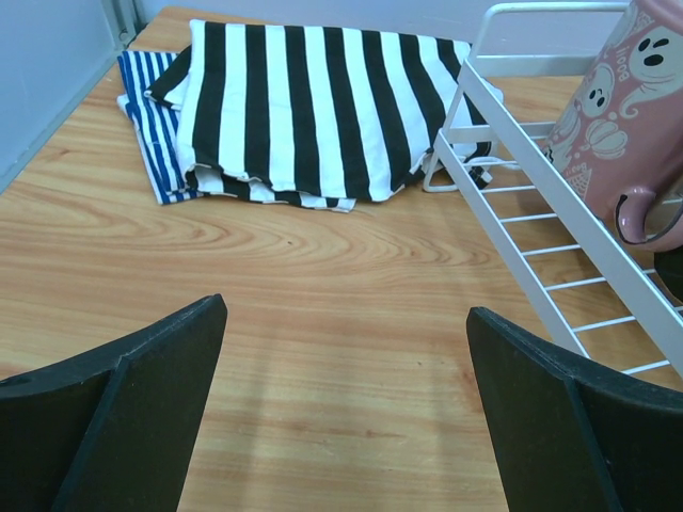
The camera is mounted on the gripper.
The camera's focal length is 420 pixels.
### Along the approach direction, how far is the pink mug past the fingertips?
Looks like 128 mm.

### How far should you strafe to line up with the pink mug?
I'd say 153 mm right.

